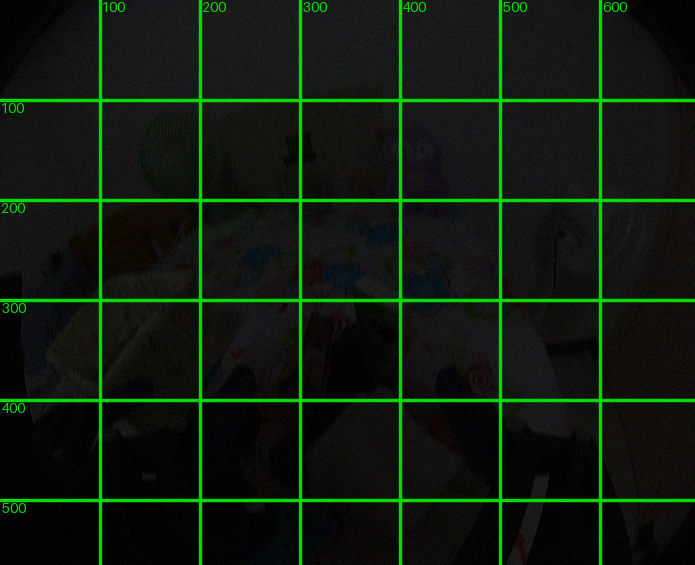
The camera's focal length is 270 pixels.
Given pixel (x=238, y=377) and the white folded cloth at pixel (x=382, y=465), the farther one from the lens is the white folded cloth at pixel (x=382, y=465).
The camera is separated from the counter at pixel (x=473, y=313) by 273 millimeters.
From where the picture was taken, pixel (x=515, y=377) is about 201 millimeters away.
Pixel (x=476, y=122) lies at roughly 482 millimeters from the camera.
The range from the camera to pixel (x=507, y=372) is 207 millimeters.
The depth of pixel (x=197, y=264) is 474 millimeters.
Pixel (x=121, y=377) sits 140 millimeters from the camera.
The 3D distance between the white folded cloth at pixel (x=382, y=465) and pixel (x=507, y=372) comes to 153 millimeters.
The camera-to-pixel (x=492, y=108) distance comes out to 447 millimeters.
